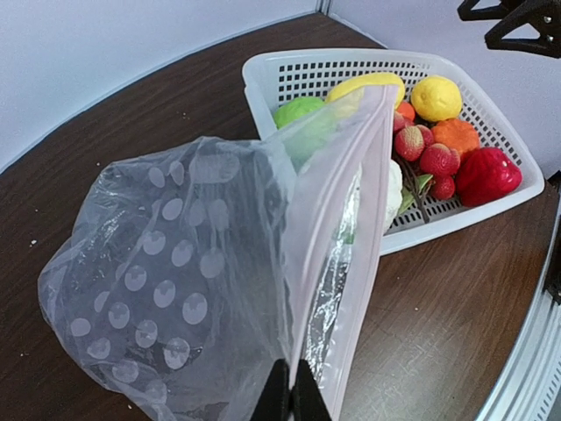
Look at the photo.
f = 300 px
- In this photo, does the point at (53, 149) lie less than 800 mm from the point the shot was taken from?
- yep
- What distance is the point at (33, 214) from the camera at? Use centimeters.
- The point at (33, 214) appears at a camera distance of 29.7 cm.
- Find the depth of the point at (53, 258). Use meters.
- The distance from the camera to the point at (53, 258) is 0.270 m.
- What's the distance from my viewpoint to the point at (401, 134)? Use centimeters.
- The estimated depth of the point at (401, 134) from the camera is 30.7 cm.
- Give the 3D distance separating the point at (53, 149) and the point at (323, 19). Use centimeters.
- The straight-line distance between the point at (53, 149) and the point at (323, 19) is 62.8 cm.
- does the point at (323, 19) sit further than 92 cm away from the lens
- nope
